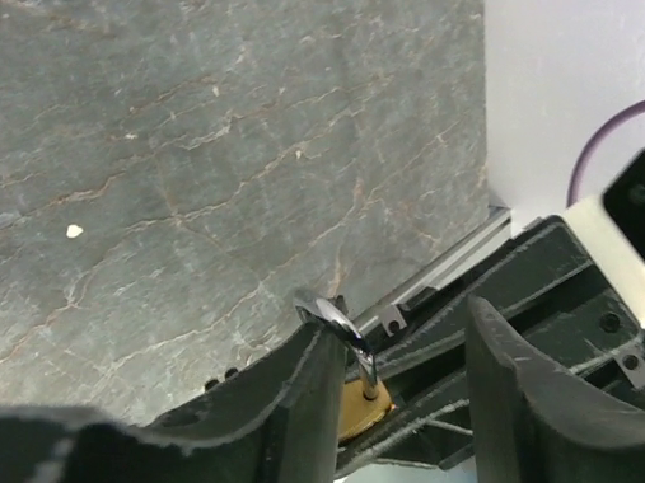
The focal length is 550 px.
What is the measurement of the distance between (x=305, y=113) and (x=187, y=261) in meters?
0.13

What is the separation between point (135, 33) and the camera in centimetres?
29.4

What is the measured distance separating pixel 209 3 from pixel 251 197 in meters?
0.12

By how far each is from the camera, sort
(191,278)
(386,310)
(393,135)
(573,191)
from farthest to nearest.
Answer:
(573,191) > (393,135) > (191,278) > (386,310)

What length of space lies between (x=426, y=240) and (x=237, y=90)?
26.9 cm

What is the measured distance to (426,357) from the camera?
18.7 centimetres

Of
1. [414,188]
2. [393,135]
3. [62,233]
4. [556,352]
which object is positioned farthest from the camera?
[414,188]

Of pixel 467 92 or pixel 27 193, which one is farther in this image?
pixel 467 92

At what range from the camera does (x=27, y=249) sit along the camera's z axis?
27.4 cm

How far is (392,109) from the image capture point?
1.543ft

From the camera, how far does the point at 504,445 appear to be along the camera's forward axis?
0.270 ft

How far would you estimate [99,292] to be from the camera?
302mm

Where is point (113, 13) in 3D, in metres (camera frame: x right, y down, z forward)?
(-0.099, -0.111, 0.285)

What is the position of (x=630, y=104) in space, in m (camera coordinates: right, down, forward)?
(0.327, -0.147, 0.543)

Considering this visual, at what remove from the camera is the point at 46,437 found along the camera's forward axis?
0.04 meters

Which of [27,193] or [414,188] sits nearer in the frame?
[27,193]

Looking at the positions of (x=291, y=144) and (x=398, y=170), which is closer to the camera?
(x=291, y=144)

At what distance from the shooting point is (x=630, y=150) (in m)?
0.56

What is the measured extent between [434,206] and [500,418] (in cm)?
47.5

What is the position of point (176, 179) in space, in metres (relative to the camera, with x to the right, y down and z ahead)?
(-0.080, -0.035, 0.325)

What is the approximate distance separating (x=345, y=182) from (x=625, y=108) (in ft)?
1.13

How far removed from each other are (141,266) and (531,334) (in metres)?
0.21

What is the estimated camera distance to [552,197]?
2.119ft
